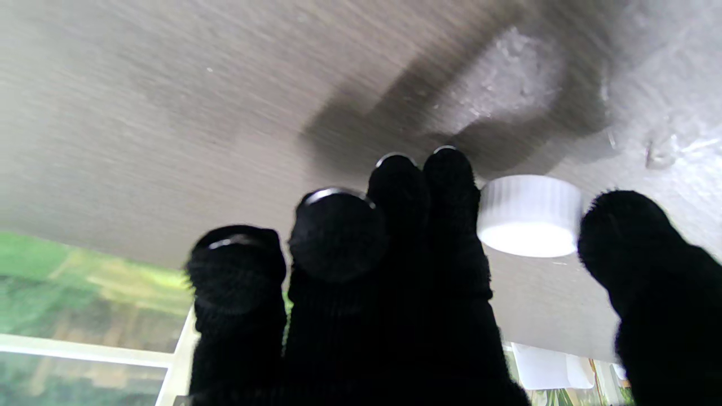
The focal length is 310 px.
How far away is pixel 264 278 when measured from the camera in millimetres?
65

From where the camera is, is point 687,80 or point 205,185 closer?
point 687,80

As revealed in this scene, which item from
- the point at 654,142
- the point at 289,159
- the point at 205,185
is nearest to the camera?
the point at 654,142

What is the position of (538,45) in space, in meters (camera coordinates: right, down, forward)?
(0.036, -0.032, 0.064)

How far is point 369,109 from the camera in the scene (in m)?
0.086

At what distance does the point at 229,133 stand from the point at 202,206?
0.075m

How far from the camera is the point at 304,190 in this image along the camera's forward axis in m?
0.132

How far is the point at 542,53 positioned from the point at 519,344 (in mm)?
596

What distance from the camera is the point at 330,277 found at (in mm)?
63

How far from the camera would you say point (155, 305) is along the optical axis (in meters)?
0.305

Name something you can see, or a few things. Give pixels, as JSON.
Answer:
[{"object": "ribbed white bottle cap", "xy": [530, 216]}]

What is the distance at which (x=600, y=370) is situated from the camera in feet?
2.328

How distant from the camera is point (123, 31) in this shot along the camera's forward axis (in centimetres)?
7.3

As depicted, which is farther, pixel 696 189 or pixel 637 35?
pixel 696 189

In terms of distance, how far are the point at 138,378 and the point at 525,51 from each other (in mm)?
381

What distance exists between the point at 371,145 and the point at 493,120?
37mm

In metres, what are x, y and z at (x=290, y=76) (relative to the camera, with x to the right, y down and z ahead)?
(-0.020, -0.032, 0.079)

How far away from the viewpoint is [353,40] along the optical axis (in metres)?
0.068
